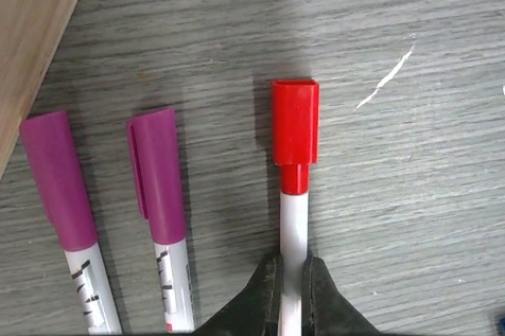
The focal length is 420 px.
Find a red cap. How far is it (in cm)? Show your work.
Position in the image: (293, 98)
Edge pixels: (295, 80), (295, 194)
Apparent span = 194 − 80 = 114 px
Actual span ≈ 3.4 cm
Depth = focal length × actual span ÷ apparent span = 420 × 3.4 ÷ 114 = 12.5 cm
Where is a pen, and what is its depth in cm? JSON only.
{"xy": [46, 135], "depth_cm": 11.2}
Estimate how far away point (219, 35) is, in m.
0.118
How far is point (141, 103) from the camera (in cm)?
12.2
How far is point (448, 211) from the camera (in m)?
0.153
